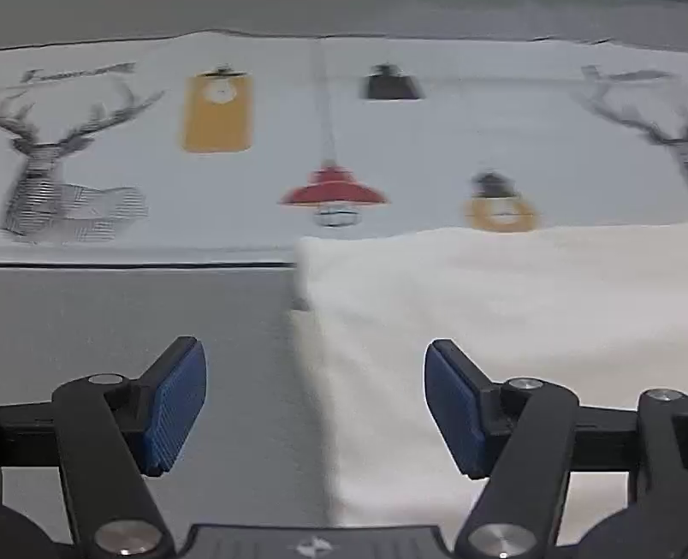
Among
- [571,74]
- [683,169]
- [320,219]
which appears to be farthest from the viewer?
[571,74]

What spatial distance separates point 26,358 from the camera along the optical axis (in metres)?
0.387

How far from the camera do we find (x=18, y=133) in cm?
52.3

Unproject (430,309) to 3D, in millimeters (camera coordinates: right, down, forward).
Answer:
(58, 21, 422)

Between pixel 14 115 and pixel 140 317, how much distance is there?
0.284 meters

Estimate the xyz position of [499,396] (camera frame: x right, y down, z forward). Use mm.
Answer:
(27, 21, 106)

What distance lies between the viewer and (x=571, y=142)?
55.5 cm

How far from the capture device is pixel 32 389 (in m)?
0.374

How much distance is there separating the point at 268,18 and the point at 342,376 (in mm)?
467

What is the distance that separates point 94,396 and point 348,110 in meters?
0.505

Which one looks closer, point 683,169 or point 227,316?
point 227,316

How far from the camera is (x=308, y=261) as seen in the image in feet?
1.394

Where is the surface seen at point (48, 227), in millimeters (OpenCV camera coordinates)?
(-232, -37, 457)

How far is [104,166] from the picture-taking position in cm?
50.3

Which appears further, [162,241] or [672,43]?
[672,43]

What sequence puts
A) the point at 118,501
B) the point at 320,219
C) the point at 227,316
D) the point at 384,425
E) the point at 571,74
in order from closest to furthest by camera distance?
1. the point at 118,501
2. the point at 384,425
3. the point at 227,316
4. the point at 320,219
5. the point at 571,74

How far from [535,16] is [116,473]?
76.6 cm

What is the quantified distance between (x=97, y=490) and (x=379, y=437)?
0.987 feet

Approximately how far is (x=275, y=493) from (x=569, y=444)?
0.290m

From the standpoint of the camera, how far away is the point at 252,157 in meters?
0.518

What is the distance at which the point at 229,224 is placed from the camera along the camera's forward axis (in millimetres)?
471

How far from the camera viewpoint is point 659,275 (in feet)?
1.490

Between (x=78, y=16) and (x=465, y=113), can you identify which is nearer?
(x=465, y=113)
